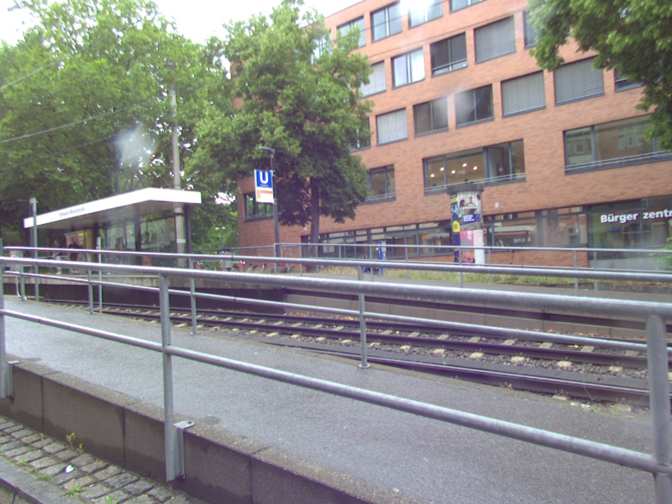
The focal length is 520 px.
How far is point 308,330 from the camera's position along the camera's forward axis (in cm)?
1209

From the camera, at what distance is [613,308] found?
9.54m

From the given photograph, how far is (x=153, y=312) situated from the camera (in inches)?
653

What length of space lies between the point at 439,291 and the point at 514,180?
60.7ft

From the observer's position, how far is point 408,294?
12.1 metres

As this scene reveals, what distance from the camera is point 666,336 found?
9020 mm

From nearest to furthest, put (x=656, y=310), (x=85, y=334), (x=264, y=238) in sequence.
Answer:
(x=85, y=334) → (x=656, y=310) → (x=264, y=238)

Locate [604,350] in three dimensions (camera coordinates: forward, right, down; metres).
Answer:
(8.52, 4.41, 1.58)

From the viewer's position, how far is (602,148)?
30.2m

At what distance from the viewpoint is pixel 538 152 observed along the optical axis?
27.0 m

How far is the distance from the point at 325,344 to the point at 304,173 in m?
13.1

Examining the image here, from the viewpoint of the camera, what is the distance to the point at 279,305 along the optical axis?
1516 cm

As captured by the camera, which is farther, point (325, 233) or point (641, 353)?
point (325, 233)

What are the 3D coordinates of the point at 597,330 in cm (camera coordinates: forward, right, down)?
(969, 490, 142)

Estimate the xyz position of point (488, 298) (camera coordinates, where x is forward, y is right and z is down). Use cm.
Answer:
(1097, 323, 95)

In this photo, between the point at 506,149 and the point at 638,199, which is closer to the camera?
the point at 638,199

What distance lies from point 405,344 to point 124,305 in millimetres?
14886

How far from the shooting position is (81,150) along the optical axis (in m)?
34.0

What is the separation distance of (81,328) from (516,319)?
8111 mm

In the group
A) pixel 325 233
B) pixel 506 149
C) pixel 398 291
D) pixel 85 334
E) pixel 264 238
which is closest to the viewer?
pixel 85 334

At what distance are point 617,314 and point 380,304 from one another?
521 centimetres

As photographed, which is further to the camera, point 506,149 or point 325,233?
point 325,233

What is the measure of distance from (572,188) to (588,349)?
63.8 ft
